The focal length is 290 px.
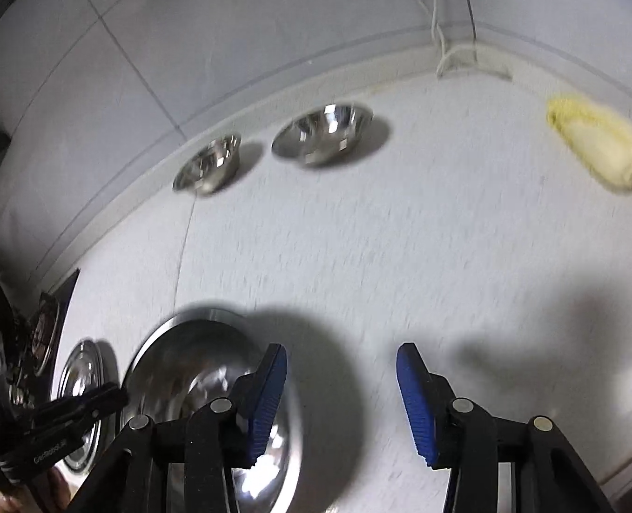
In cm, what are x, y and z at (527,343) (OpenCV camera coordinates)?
(11.8, 4.7, 12.2)

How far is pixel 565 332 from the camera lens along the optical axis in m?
0.113

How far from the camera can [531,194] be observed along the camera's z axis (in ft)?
0.579

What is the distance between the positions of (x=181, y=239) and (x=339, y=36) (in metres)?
0.377

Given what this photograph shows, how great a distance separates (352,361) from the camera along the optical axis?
0.529 feet

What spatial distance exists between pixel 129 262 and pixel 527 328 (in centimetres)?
48.2

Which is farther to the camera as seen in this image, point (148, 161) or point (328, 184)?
point (148, 161)

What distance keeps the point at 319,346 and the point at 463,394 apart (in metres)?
0.093

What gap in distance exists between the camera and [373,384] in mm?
148

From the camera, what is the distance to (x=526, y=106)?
0.245 meters

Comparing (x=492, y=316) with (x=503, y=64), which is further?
(x=503, y=64)

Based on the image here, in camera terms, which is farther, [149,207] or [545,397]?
[149,207]

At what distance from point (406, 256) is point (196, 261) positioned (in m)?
0.216

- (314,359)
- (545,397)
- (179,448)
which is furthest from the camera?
(314,359)

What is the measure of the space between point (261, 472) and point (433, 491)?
0.332 feet

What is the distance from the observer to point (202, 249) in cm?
29.8

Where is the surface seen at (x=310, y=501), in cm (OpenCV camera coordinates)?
(-0.6, 13.6, 11.6)

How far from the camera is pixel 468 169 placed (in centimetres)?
21.7

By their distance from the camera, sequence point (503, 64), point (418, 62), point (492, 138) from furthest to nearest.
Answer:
1. point (418, 62)
2. point (503, 64)
3. point (492, 138)

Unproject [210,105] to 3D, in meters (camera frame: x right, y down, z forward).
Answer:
(-0.180, -0.256, 0.409)

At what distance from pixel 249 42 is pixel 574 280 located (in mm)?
487

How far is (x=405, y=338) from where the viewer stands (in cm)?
15.7

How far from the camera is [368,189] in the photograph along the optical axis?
0.248m
